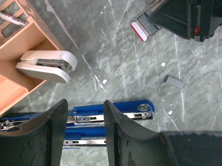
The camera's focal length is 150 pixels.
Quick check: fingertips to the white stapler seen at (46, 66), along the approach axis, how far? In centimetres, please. Around 7.3 centimetres.
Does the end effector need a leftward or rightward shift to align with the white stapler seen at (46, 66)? Left.
